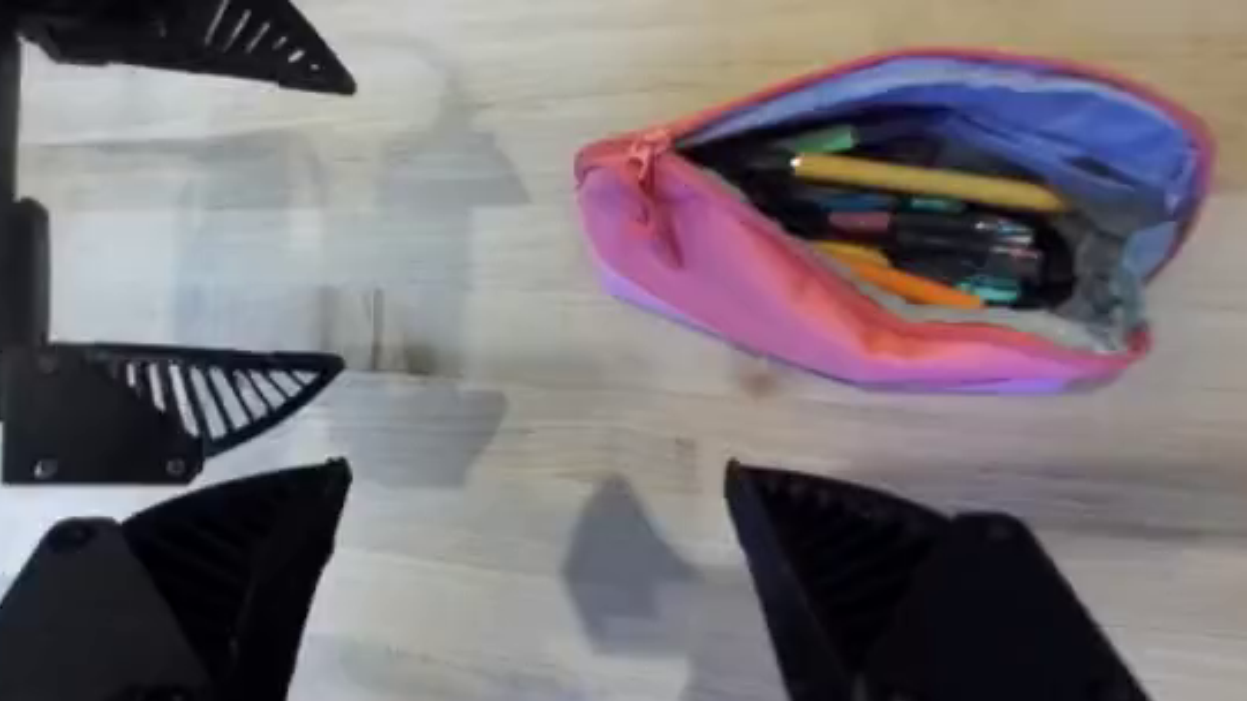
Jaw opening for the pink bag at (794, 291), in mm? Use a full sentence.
The true width of the pink bag at (794, 291) is 115 millimetres.

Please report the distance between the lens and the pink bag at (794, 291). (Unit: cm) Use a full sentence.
The depth of the pink bag at (794, 291) is 30 centimetres.

